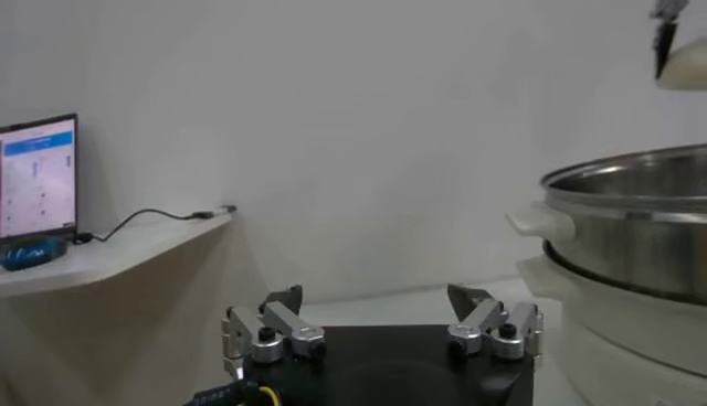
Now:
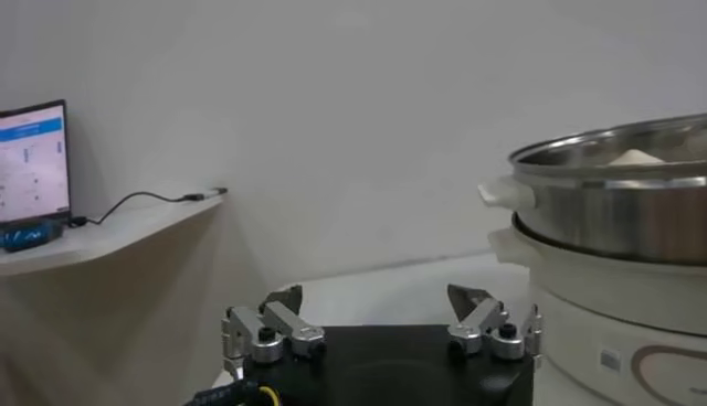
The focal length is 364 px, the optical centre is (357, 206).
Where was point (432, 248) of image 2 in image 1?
[447, 273]
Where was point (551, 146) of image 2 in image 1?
[586, 169]
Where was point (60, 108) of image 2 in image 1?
[71, 122]
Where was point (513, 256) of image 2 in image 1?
[547, 289]
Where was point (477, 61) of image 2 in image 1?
[497, 82]
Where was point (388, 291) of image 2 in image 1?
[402, 319]
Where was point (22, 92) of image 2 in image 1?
[35, 105]
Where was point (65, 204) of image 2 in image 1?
[71, 219]
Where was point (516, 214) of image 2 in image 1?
[548, 242]
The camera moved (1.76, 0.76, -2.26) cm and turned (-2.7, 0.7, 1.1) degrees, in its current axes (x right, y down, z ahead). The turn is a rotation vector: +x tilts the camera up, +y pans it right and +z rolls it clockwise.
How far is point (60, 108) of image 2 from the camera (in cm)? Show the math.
In image 1: (71, 122)
Lens distortion: small
With the camera's turn undone = (71, 122) rotated by (2.7, -0.7, -1.1) degrees = (59, 108)
Shift in x = 59 - 60 = -1 px, too small to triangulate
Estimated depth ~ 71.2 cm
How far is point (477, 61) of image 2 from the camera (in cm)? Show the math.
In image 1: (497, 82)
Lens distortion: small
With the camera's turn undone = (497, 82) rotated by (2.7, -0.7, -1.1) degrees = (492, 60)
Shift in x = 492 - 477 = 15 px
Pixels from centre = 492 - 357 = 135 px
Depth = (focal length * move right - pixels from centre * move ahead) / shift = (364 * 1.76 - 135 * (-2.26)) / 15 = (640.64 - (-305.1)) / 15 = 945.74 / 15 = 63.0 cm
